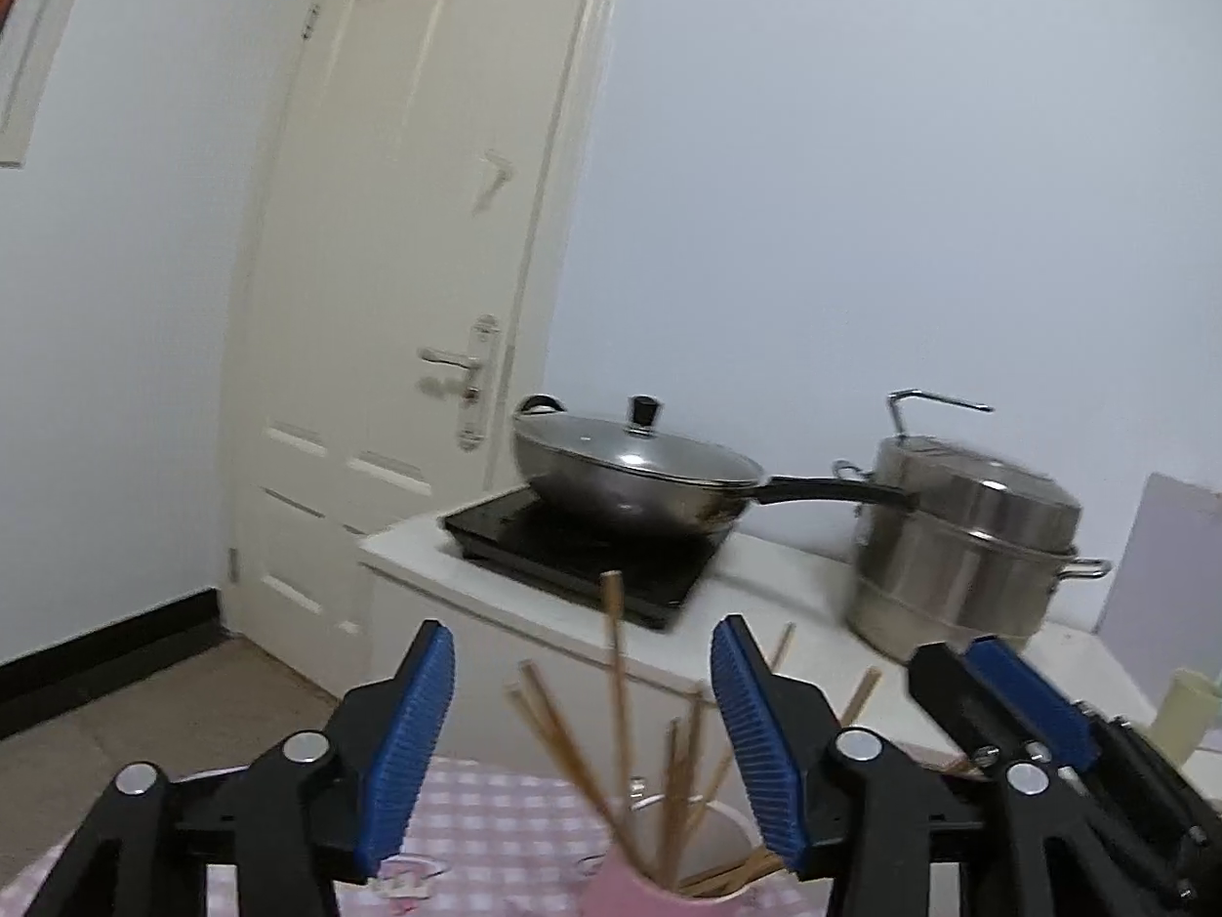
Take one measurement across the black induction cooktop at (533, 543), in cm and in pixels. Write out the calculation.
True size ≈ 27.5 cm
Opposite edges: (442, 517), (694, 589)
Size in pixels = √((694 − 442)² + (589 − 517)²) = 262 px
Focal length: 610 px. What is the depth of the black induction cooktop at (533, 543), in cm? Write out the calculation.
Depth = focal length × true size / size in pixels = 610 × 27.5 / 262 = 64.0 cm
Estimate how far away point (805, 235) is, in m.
0.843
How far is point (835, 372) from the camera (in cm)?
86.2
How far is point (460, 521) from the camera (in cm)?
64.3
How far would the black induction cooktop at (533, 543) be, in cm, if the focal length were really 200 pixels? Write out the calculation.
Depth = focal length × true size / size in pixels = 200 × 27.5 / 262 = 21.0 cm
